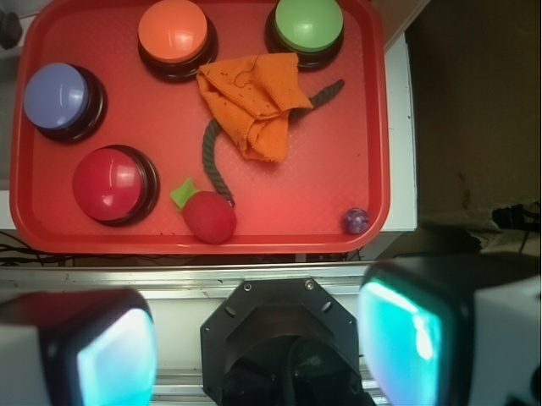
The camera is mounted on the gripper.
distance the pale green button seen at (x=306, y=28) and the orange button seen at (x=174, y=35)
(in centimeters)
Straight line: 13.4 centimeters.
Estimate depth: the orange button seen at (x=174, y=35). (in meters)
It's 0.274 meters away.
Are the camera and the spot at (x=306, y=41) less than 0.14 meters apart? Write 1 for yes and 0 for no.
0
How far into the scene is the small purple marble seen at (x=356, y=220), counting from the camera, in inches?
The depth is 11.3 inches.
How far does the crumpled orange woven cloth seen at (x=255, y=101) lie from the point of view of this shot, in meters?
The crumpled orange woven cloth seen at (x=255, y=101) sits about 0.266 meters away.
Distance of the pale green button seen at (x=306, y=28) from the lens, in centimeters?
The camera is 26.9 centimeters from the pale green button seen at (x=306, y=28).
